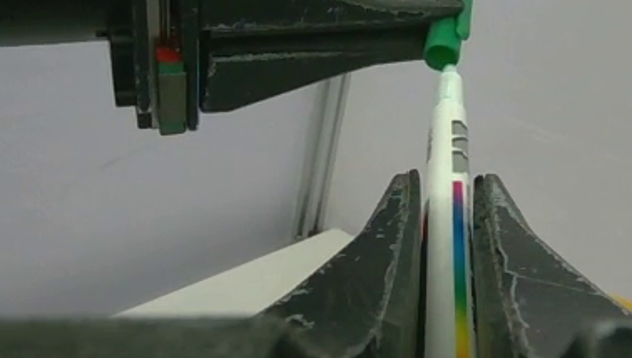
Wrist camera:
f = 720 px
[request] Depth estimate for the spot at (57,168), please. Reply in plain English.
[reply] Looks like 733 millimetres.
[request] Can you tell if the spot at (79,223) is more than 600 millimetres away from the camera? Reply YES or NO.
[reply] YES
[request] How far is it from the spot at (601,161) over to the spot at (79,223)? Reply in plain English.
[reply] They're about 548 millimetres apart.
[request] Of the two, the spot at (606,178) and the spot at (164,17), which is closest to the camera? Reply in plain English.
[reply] Should be the spot at (164,17).
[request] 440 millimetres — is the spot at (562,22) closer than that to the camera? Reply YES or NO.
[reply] NO
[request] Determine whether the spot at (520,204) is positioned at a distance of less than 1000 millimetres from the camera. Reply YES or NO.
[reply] YES
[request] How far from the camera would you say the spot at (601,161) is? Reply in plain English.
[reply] That's 770 millimetres.
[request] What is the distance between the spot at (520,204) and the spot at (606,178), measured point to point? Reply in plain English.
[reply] About 113 millimetres, straight-line.
